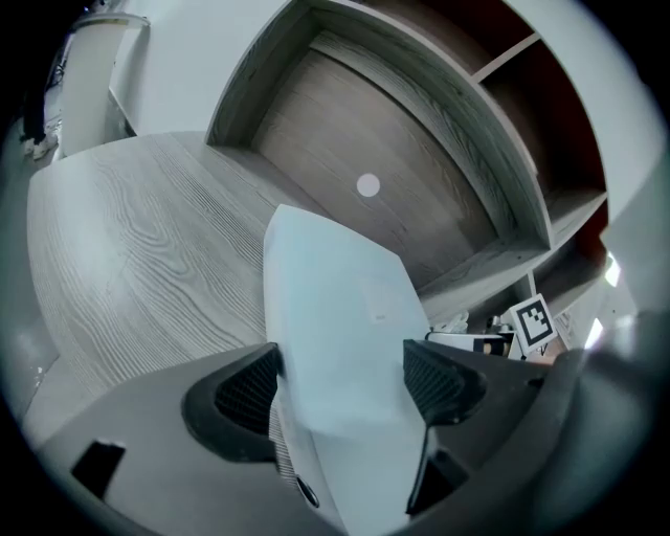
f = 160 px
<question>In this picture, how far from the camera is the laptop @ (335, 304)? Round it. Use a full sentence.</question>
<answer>The camera is separated from the laptop @ (335, 304) by 0.11 m.</answer>
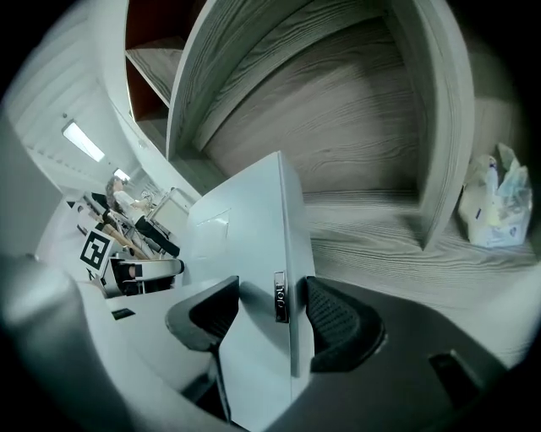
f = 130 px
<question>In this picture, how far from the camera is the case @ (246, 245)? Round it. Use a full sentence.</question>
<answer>The camera is separated from the case @ (246, 245) by 0.11 m.</answer>
